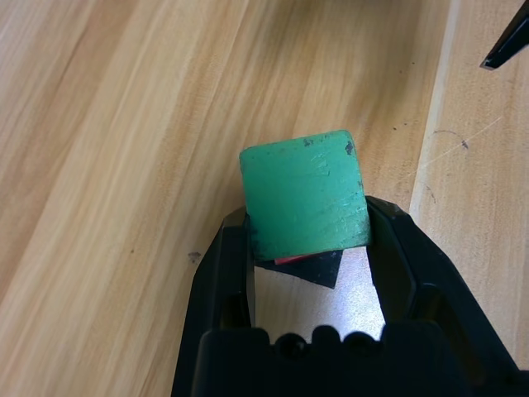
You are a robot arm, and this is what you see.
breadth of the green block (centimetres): 4.2
